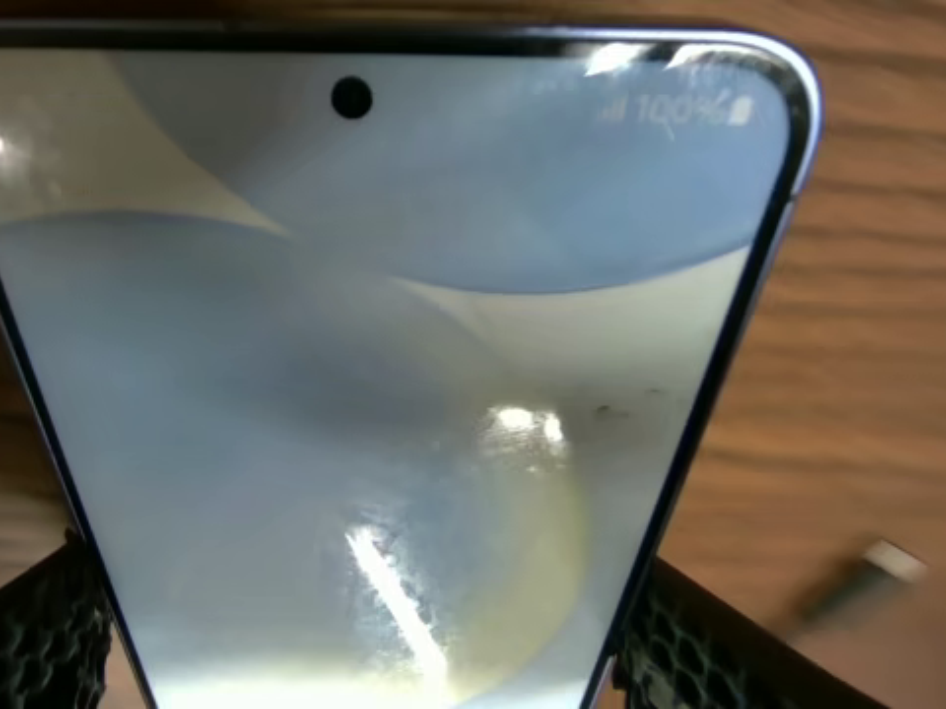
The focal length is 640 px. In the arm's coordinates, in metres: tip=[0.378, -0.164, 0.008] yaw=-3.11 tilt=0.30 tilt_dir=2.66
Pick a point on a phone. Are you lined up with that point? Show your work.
Phone: at (373, 255)
Where the gripper would land: (371, 582)
Offset right in the picture ≈ -0.001 m
Offset up in the picture ≈ 0.054 m
Picture right, in the arm's axes = (cos(yaw), sin(yaw)) = (cos(-3.11), sin(-3.11)) = (-1.000, -0.032)
Picture up, in the arm's axes = (-sin(yaw), cos(yaw)) = (0.032, -1.000)
Move = offset right × picture right + offset up × picture up = -0.001 × (-1.000, -0.032) + 0.054 × (0.032, -1.000) = (0.003, -0.054) m
Goal = tip + move = (0.378, -0.164) + (0.003, -0.054) = (0.381, -0.218) m
Distance to move = √(0.003² + (-0.054)²) = 0.054 m
Lined up (within 0.02 m)? 0.054 ≥ 0.02, so no
